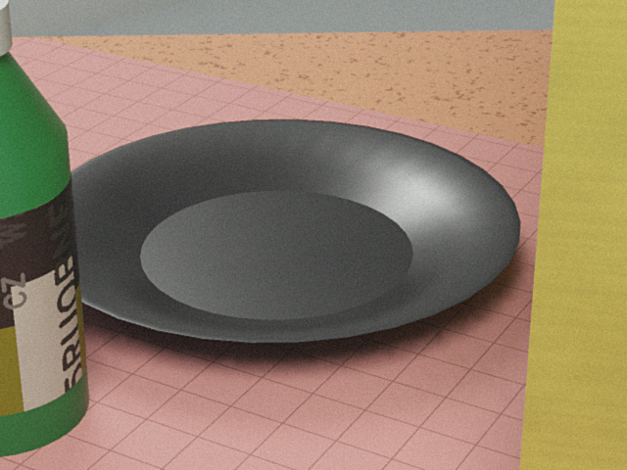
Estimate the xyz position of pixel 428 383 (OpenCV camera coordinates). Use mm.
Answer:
(38, 49, 500)

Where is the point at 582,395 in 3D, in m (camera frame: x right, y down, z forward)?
(0.070, 0.042, 0.395)

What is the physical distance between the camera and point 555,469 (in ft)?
1.334

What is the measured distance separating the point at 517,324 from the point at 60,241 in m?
0.172

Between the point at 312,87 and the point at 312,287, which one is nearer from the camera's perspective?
the point at 312,287

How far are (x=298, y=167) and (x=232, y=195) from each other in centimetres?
3.1

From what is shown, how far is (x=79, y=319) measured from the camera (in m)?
0.471

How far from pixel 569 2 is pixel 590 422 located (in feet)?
0.377

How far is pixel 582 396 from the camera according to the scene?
1.295 ft

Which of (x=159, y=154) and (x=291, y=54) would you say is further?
(x=291, y=54)

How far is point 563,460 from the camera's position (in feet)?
1.329

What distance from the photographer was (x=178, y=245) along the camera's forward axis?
0.577m

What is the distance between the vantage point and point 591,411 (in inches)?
15.61

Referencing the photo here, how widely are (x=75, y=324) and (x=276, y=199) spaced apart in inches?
6.38

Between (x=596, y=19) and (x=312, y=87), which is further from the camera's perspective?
(x=312, y=87)

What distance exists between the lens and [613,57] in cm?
35.1

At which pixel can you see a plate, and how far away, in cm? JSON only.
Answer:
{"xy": [286, 230], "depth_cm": 58.8}

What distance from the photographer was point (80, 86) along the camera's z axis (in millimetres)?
730
